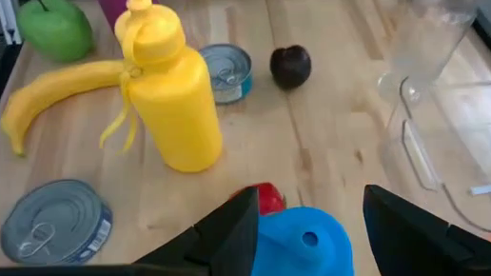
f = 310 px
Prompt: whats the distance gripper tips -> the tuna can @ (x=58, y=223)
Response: 30.0 cm.

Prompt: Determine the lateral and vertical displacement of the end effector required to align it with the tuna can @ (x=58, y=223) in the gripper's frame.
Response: Left 23.2 cm, down 11.3 cm.

